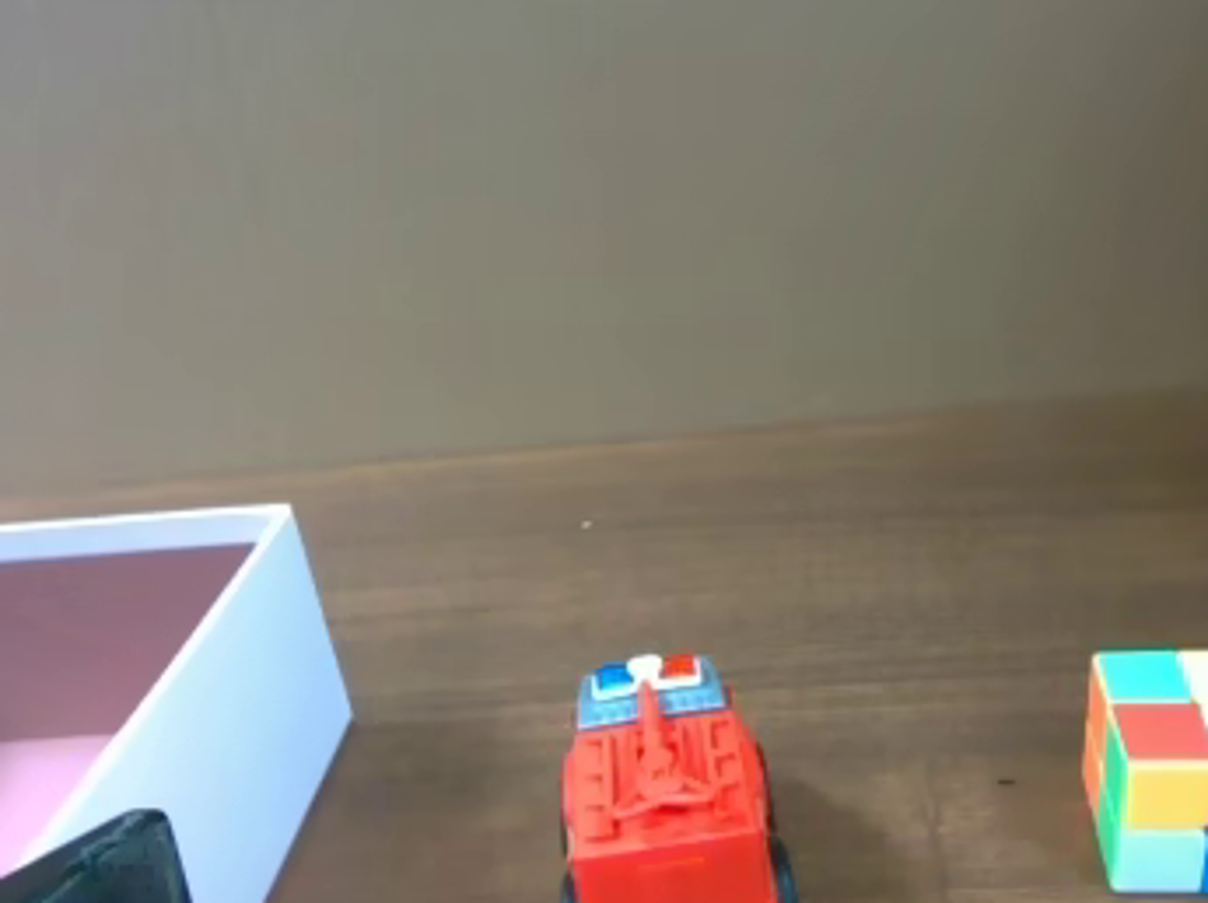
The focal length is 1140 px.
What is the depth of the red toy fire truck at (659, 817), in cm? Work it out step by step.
Actual size ≈ 5.0 cm
Edges: (561, 834), (768, 800)
Size in pixels = √((768 - 561)² + (834 - 800)²) = 210 px
Depth = focal length × actual size / size in pixels = 1140 × 5.0 / 210 = 27.1 cm
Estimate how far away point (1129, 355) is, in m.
0.63
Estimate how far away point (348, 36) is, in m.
0.54
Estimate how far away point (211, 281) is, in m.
0.59
